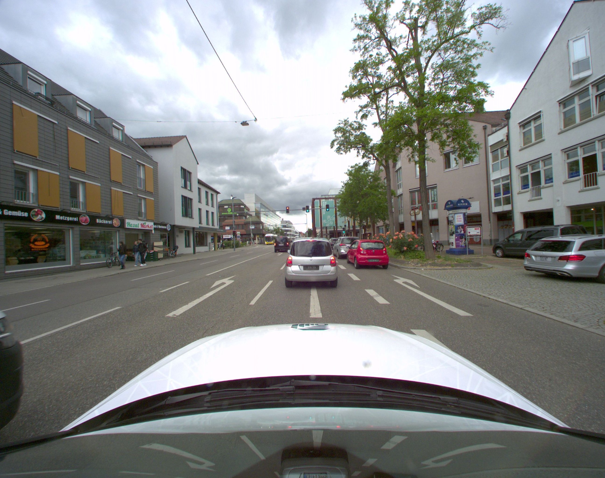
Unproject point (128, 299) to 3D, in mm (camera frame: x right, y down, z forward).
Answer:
(-4748, 1615, 6040)

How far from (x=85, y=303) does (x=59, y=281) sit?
7.24m

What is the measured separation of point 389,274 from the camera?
9.33 m

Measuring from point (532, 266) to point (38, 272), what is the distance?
21958 millimetres

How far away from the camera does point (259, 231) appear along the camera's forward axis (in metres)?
73.2

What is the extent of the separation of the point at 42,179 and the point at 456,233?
25.6 meters

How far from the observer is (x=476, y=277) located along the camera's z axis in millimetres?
8201

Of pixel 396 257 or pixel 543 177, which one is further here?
pixel 543 177

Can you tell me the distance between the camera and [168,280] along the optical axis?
8.73 m

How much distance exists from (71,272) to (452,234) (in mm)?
25100

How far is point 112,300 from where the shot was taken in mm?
6023

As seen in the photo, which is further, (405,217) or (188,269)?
(405,217)

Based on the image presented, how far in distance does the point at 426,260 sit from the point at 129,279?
14.2 metres

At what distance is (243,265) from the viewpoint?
13067 millimetres

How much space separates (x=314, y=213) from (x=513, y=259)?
53.4 meters

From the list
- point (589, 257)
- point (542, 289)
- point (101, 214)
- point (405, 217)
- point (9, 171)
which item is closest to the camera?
point (542, 289)

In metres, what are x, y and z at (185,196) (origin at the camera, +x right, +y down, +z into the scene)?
(-13.90, -4.61, 25.87)

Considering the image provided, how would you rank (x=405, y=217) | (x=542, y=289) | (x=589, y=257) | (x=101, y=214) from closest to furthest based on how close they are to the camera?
(x=542, y=289), (x=589, y=257), (x=101, y=214), (x=405, y=217)

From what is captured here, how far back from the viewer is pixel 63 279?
34.6ft

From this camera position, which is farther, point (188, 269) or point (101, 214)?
point (101, 214)

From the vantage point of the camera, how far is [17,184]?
10.9m

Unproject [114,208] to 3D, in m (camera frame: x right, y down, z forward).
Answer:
(-13.62, -2.07, 16.02)

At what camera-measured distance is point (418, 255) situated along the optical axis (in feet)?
46.0
